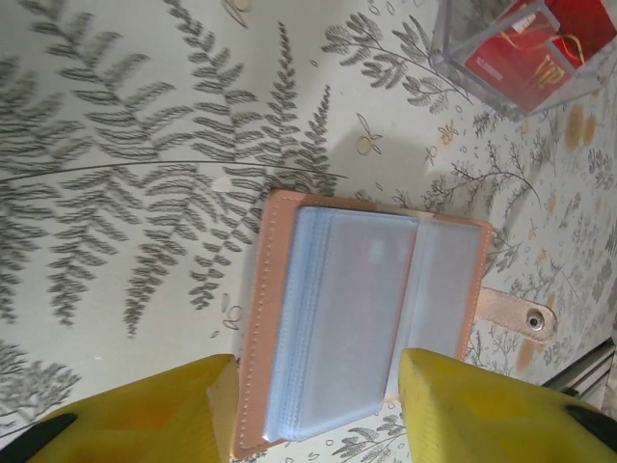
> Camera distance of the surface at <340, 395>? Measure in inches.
6.3 inches
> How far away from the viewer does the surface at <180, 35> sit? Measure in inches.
4.2 inches
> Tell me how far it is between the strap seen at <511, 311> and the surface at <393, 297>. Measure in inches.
3.9 inches
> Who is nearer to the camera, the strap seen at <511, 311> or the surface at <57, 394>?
the surface at <57, 394>
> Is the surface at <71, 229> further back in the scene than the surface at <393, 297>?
nope
